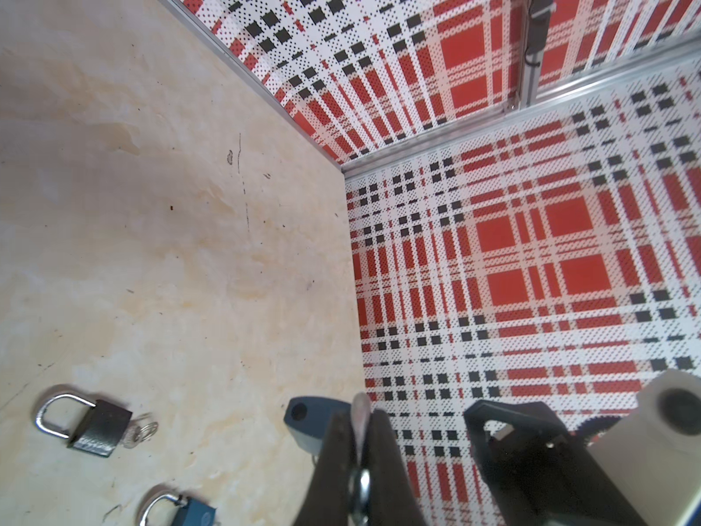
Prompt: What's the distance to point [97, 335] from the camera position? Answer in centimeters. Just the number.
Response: 25.1

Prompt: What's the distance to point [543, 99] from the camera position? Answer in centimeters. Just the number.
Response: 63.0

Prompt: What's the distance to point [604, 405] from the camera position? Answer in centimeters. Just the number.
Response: 53.4

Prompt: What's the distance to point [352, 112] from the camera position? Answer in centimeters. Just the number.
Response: 66.0

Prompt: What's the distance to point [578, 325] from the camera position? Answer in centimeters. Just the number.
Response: 56.7

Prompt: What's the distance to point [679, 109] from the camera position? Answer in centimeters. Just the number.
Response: 54.4

